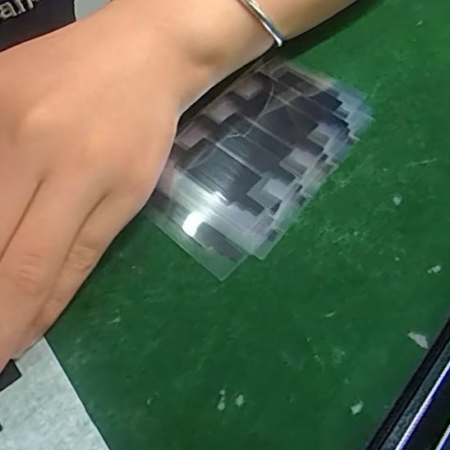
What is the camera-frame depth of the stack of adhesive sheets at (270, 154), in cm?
20.3
